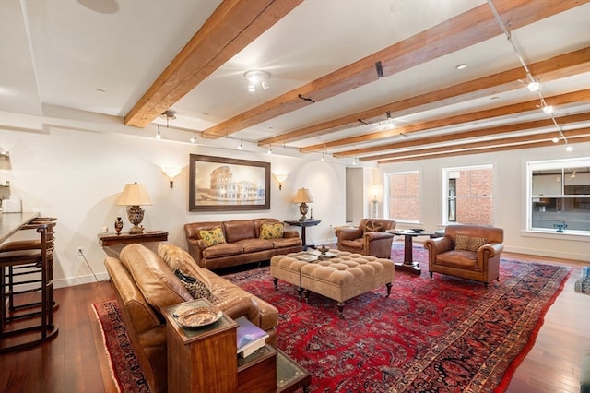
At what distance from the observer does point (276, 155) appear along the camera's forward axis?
6500mm

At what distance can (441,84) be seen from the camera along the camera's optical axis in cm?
302

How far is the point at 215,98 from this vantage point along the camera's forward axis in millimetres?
3414

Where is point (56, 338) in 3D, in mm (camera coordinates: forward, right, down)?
(2516, -2233, 1326)

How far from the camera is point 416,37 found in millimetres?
2033

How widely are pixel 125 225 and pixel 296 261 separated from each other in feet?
9.80

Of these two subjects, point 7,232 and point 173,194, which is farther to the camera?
point 173,194

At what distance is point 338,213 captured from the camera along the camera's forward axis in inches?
313

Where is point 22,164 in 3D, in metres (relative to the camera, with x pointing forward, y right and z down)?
(3.67, -3.73, -0.44)

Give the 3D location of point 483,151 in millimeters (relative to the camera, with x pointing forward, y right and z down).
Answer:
(6684, 4693, -1113)

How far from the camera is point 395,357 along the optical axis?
7.25ft

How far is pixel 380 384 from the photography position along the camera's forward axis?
1.89 m

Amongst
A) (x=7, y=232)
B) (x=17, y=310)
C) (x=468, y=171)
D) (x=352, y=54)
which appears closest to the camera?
(x=7, y=232)

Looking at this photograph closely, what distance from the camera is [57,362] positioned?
216 cm

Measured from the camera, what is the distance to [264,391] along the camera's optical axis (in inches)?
57.1

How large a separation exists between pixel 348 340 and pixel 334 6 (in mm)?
2668

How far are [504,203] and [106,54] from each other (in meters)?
7.98

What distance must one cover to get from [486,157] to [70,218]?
28.5ft

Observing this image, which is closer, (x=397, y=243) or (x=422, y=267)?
(x=422, y=267)

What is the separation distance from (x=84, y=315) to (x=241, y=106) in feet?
10.3

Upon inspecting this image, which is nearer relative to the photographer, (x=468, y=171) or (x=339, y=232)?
(x=339, y=232)

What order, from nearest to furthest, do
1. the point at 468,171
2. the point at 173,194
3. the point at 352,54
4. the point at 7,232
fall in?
the point at 7,232 → the point at 352,54 → the point at 173,194 → the point at 468,171

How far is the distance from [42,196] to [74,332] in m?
2.27
